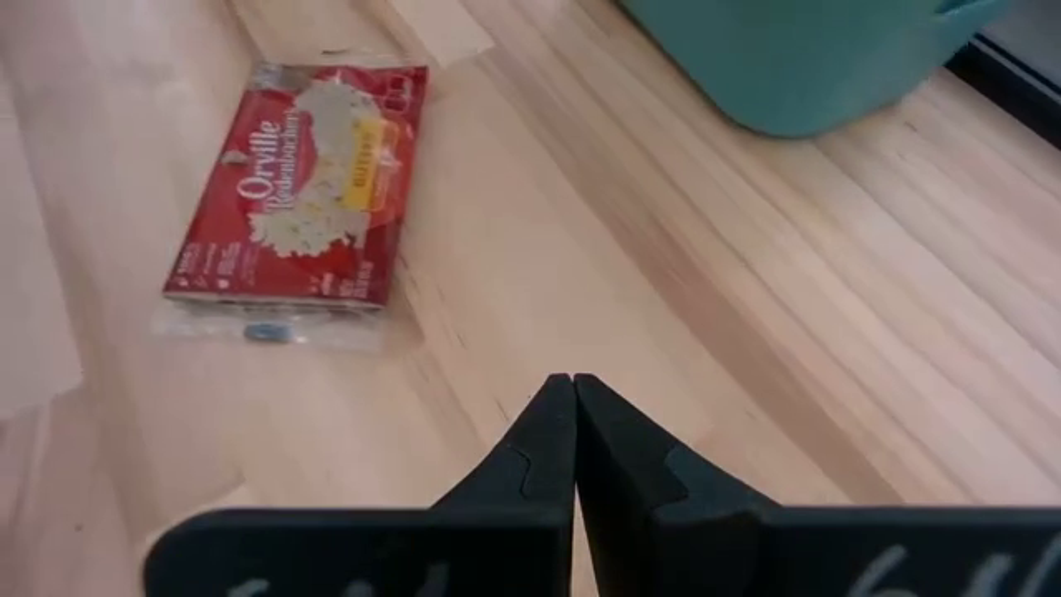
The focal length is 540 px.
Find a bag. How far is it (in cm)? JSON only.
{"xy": [307, 183], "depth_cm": 27.6}
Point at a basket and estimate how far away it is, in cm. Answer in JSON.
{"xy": [814, 67], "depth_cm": 26.6}
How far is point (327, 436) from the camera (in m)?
0.226
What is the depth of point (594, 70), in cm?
34.1
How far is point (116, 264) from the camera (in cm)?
26.1
